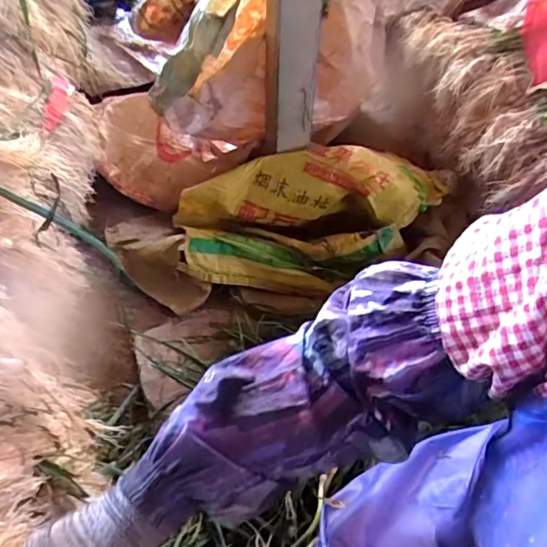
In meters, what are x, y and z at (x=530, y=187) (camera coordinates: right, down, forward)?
(0.544, -0.183, 1.055)

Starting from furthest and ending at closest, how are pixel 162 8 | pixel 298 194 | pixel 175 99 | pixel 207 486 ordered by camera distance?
pixel 162 8 > pixel 298 194 > pixel 175 99 > pixel 207 486

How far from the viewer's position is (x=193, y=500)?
333mm

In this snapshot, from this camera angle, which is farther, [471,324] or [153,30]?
[153,30]

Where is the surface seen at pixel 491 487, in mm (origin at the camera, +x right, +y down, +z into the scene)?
(142, 140, 325)

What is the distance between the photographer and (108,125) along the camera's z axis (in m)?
1.326

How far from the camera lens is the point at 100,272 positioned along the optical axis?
41.44 inches

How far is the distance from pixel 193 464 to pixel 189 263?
74.3 centimetres

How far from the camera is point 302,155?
3.552 feet

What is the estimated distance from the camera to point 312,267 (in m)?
1.109

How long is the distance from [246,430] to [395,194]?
0.806m

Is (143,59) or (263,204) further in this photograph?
(143,59)

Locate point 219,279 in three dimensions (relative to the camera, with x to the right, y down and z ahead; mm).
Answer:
(-116, 13, 1067)

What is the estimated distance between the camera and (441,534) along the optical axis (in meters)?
0.416

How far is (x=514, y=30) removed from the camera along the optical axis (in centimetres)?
133.3

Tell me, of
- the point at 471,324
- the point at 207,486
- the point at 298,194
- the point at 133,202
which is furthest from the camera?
the point at 133,202

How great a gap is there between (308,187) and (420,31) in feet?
2.586

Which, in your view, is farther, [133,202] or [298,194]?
[133,202]

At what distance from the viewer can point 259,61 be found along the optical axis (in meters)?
1.016

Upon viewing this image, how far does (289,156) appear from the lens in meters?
1.068

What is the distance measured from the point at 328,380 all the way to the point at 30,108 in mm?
591

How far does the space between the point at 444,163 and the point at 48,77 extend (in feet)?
3.175

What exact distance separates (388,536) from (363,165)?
79.4 cm
